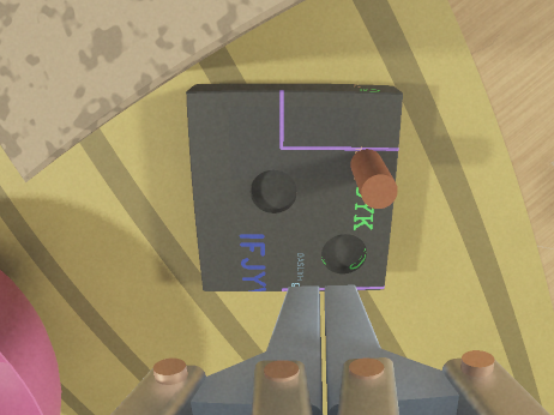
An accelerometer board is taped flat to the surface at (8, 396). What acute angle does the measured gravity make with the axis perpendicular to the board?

48°

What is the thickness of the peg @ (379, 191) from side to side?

0.01 m

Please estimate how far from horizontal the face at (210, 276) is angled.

0°

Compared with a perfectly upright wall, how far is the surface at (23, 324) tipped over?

16°

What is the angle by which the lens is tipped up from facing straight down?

24°

